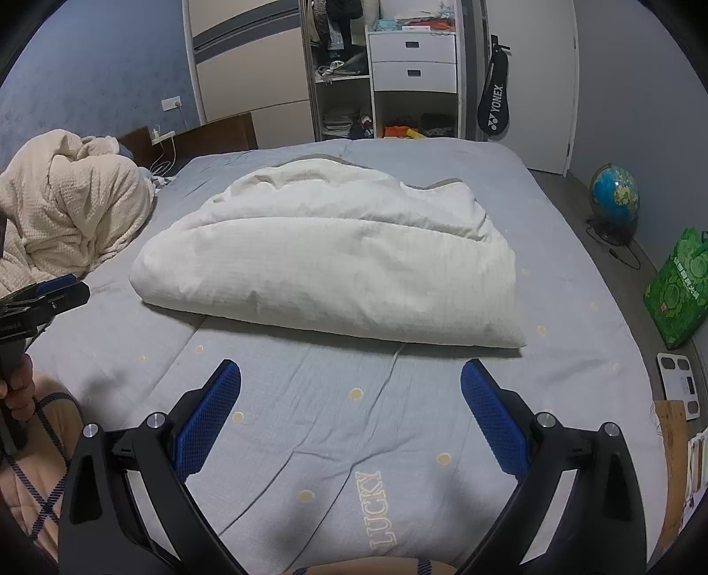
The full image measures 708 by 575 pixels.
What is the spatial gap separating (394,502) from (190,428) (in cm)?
17.7

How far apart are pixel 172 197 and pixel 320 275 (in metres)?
0.999

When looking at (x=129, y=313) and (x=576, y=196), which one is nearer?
(x=129, y=313)

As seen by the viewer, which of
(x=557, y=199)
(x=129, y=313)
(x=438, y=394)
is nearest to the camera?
(x=438, y=394)

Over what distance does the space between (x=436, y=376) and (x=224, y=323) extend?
260 mm

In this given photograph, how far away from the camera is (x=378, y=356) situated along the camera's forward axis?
0.270 m

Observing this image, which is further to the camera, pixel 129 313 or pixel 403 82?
pixel 403 82

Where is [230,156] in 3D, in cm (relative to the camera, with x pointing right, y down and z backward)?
(-59.3, -64.2, -111.2)

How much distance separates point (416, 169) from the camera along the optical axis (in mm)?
696

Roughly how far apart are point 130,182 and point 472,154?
1145 mm

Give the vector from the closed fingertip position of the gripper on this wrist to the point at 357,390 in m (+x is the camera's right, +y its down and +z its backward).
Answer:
(0.003, 0.059, -0.115)

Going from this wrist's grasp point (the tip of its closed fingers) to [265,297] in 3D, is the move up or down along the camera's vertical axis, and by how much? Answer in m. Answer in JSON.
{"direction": "up", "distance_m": 0.028}

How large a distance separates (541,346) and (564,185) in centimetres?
203.9

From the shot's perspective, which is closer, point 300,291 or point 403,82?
point 300,291

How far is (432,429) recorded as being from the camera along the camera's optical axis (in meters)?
0.206

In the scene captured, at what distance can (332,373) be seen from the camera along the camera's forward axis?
0.260 m

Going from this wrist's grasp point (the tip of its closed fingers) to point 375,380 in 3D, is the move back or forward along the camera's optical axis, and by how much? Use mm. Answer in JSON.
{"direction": "forward", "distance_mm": 120}

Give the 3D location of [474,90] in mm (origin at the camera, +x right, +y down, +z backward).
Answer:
(864, -1407, -1406)

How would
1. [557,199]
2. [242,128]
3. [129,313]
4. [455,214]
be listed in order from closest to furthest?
[455,214], [129,313], [242,128], [557,199]

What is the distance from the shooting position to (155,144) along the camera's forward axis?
1.169 meters

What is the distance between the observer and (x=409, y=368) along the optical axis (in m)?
0.255

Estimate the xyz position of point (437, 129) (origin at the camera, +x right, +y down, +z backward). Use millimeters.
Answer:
(597, -1119, -1610)

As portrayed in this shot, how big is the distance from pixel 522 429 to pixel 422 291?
0.600ft

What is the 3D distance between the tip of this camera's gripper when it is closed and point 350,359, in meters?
0.145

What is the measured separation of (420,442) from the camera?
0.198 meters

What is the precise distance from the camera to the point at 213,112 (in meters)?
1.517

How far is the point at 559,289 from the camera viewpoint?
308 mm
